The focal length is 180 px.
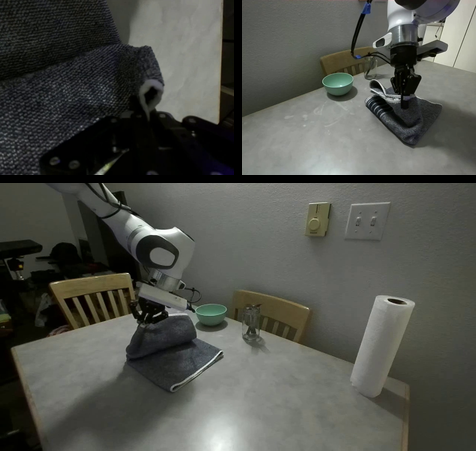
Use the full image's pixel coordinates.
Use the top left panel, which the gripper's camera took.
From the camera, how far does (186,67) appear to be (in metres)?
0.387

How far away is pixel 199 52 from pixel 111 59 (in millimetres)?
279

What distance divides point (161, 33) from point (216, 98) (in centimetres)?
32.9

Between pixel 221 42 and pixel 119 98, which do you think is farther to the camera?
pixel 221 42

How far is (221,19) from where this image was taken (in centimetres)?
38.7

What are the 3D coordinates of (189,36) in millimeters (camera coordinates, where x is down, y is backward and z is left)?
(-99, -350, -138)

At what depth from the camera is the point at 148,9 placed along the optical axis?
0.898 ft

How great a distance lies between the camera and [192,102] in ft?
1.524

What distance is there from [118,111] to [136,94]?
0.024 metres

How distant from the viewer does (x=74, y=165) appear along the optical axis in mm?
86

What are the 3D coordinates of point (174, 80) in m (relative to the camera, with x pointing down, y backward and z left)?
(-0.015, -0.385, -0.121)

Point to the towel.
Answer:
(38, 116)

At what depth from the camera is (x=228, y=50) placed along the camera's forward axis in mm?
2218

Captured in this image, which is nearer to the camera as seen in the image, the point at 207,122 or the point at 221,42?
the point at 207,122

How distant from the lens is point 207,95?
49.3 centimetres

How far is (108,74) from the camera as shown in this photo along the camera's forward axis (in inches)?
6.86

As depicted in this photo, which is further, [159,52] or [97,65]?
[159,52]

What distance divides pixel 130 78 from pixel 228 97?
3.207 m
